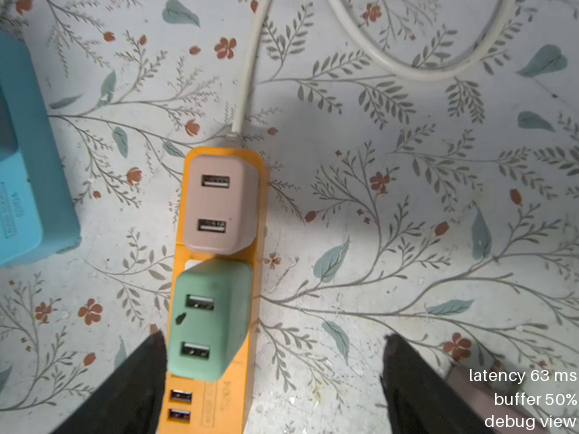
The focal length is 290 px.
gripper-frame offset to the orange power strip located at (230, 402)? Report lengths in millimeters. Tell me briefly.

About 23 millimeters left, 83 millimeters down and 30 millimeters forward.

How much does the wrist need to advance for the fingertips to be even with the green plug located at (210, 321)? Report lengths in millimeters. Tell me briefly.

About 20 millimeters, forward only.

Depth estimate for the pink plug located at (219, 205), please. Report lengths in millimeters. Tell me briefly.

It's 123 millimeters away.

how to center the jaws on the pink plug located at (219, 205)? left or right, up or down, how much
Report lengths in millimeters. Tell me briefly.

Move 22 millimeters left and 25 millimeters up to align with the pink plug located at (219, 205).

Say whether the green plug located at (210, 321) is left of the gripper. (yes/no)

yes

